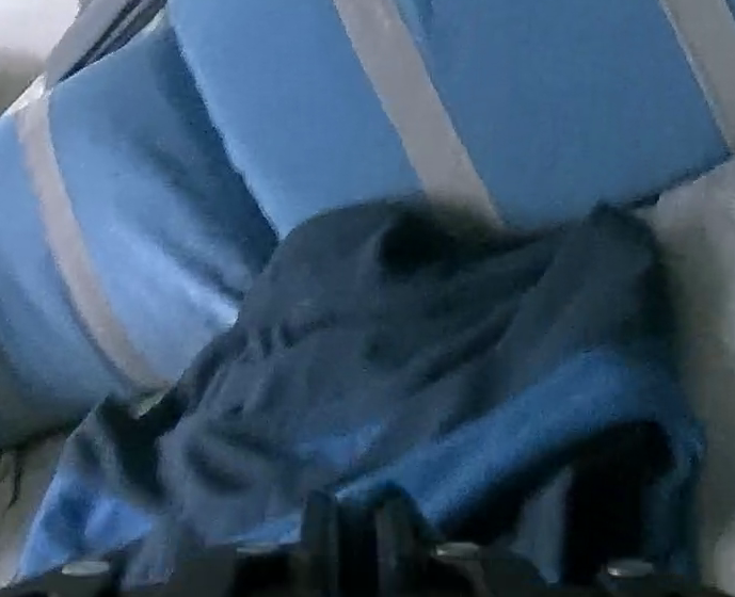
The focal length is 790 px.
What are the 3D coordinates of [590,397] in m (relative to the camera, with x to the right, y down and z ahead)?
(0.094, 0.041, 0.326)

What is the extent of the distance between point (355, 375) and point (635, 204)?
9.25 inches

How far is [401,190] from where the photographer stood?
0.60 meters

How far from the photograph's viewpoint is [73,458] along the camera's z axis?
60.1 centimetres

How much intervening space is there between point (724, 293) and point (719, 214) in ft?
0.21

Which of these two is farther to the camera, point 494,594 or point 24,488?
point 24,488

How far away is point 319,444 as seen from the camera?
1.706 ft

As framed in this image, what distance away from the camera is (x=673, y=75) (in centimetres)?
49.4

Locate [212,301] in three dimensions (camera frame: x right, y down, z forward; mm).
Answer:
(-138, 2, 703)

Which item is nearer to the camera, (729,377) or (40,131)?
(729,377)

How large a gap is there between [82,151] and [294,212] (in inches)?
8.73

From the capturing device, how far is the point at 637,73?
503 mm

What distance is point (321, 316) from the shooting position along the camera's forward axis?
587 mm

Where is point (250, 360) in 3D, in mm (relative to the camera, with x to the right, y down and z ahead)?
(-94, 50, 633)

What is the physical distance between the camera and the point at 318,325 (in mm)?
586

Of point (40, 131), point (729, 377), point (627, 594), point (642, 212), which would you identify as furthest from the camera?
point (40, 131)

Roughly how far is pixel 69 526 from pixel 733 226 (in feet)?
1.69

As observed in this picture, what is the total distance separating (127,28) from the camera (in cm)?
74.7

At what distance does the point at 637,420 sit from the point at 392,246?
287 millimetres

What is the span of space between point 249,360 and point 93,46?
391 mm

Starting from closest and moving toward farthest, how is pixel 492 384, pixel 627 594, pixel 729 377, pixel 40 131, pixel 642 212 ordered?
pixel 627 594
pixel 729 377
pixel 492 384
pixel 642 212
pixel 40 131

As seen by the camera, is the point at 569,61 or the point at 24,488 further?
the point at 24,488

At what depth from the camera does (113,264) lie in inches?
28.41
